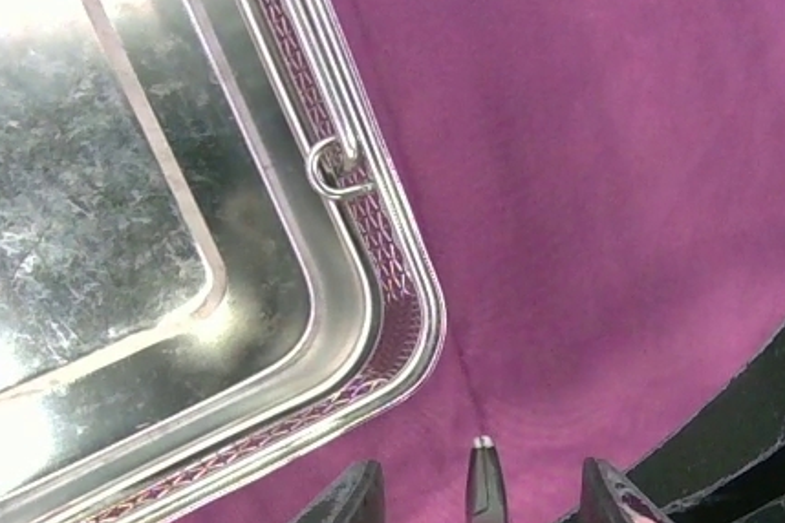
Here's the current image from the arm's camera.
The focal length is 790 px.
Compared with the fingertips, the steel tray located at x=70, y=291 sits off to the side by 123 mm left.
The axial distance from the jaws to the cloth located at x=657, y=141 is 218 mm.
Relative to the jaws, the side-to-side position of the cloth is 77 mm right.
